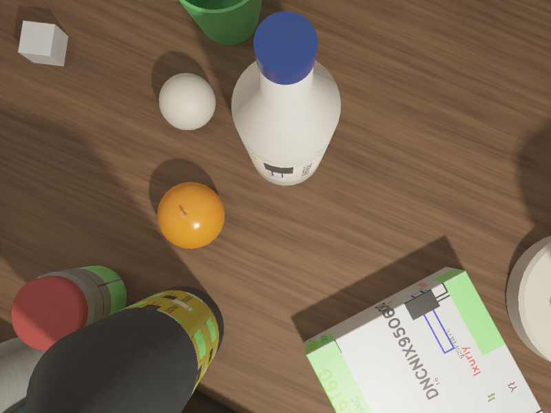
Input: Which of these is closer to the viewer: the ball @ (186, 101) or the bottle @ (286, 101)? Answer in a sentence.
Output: That would be the bottle.
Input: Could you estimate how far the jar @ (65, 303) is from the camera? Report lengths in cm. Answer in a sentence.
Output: It's about 42 cm away.
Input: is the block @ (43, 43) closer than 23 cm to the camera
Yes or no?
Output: No
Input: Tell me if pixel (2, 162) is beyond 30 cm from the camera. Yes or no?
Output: Yes
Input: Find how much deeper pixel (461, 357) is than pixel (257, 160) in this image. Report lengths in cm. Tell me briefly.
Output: Approximately 6 cm.
